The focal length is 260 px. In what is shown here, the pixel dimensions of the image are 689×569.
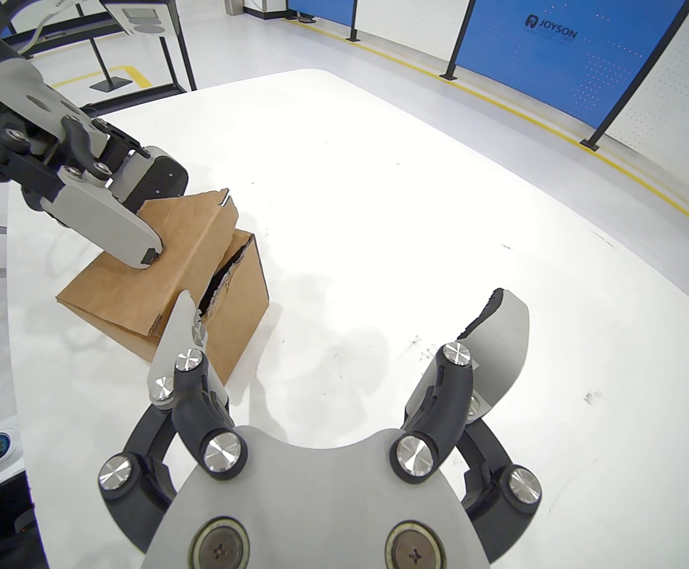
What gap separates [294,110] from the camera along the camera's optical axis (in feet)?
1.42

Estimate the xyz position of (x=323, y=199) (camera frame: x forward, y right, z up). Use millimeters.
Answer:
(308, -3, 100)

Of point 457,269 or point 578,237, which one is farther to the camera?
point 578,237

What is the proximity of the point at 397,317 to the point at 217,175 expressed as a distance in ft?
0.92

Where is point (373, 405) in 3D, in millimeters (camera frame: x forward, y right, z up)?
(187, 35, -88)

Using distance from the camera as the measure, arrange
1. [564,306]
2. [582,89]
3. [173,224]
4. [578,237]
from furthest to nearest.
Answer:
[582,89] → [578,237] → [564,306] → [173,224]

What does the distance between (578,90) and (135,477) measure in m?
3.00

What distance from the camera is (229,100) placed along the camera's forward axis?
0.45 meters

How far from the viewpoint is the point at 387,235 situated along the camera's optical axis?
0.915ft

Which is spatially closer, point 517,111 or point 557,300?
point 557,300

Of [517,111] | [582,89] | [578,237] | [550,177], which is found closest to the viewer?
[578,237]

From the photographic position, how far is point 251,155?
13.99 inches

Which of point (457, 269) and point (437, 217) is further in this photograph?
point (437, 217)

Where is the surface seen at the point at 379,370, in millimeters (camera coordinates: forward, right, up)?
(200, 41, -68)

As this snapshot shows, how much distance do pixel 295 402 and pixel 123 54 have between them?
3.94 meters

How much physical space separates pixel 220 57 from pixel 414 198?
307.8 centimetres

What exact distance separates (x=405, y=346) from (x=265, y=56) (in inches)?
126.26

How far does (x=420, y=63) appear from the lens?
8.212 feet

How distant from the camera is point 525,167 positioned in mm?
1556

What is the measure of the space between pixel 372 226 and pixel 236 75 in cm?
261.6

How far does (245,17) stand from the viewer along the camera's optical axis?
3.37 metres

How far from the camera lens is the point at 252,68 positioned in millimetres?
2200

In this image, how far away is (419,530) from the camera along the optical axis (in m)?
0.05
